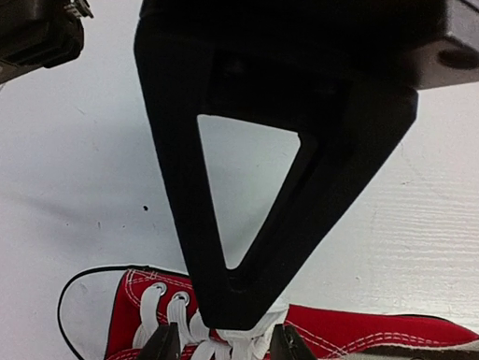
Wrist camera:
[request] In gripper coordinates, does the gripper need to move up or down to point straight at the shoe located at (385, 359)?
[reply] It's down in the gripper's frame.
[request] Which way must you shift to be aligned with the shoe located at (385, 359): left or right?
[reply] Looks like right.
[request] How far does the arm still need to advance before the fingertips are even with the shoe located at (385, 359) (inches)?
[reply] About 0.3in, forward only.
